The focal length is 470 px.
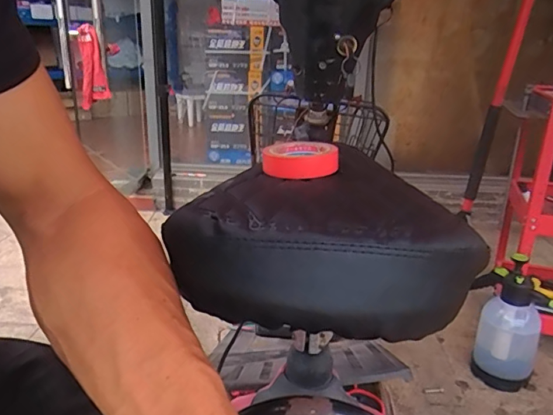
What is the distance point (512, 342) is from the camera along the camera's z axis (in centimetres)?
117.7

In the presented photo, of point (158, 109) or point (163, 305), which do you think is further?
point (158, 109)

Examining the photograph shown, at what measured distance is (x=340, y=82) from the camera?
745 millimetres

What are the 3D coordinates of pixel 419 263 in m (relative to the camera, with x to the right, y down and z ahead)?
(0.078, 0.030, 0.257)

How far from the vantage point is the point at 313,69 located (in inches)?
28.77

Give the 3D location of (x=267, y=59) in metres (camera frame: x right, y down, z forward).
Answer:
(-0.037, -0.622, 1.966)

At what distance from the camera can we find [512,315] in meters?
1.18

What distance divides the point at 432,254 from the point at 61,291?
20.9cm

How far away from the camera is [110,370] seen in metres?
0.24

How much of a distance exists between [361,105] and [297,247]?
710 mm

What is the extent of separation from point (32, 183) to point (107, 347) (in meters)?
0.11

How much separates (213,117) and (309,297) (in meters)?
1.91

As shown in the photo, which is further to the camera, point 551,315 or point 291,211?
point 551,315

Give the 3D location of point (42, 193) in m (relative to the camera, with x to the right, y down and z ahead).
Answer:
(-0.142, -0.009, 0.283)

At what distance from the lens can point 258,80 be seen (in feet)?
6.42

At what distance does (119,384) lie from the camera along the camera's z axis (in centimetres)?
23.6

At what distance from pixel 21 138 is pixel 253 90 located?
176.6cm

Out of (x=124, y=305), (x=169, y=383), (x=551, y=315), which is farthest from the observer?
(x=551, y=315)

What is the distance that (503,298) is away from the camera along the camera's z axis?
120.2cm

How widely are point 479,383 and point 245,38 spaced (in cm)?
149.4

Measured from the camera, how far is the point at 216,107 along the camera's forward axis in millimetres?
2056

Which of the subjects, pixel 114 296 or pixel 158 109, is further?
pixel 158 109

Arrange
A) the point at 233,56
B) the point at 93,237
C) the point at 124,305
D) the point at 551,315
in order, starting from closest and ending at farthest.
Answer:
1. the point at 124,305
2. the point at 93,237
3. the point at 551,315
4. the point at 233,56
